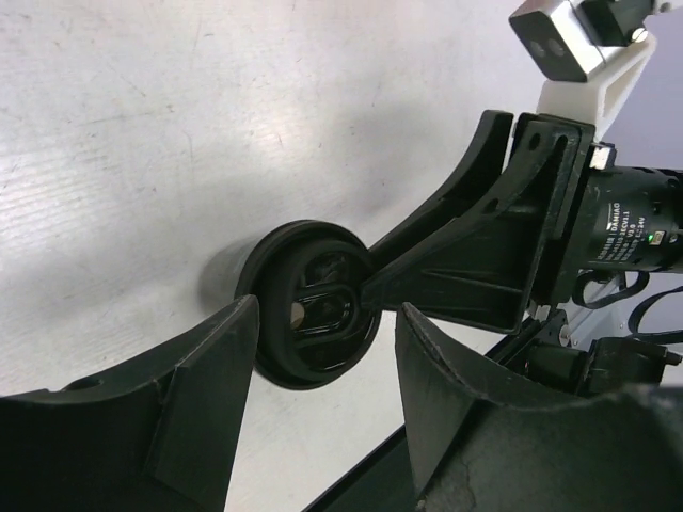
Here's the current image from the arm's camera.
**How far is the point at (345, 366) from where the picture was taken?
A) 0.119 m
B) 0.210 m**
B)

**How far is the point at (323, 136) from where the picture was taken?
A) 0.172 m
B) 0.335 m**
B)

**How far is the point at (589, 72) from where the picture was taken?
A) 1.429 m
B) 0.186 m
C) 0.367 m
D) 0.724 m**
B)

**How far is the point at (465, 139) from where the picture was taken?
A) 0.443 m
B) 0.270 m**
A)

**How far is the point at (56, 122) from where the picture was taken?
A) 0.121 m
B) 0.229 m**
B)

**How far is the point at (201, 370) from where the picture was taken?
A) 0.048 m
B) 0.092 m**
B)

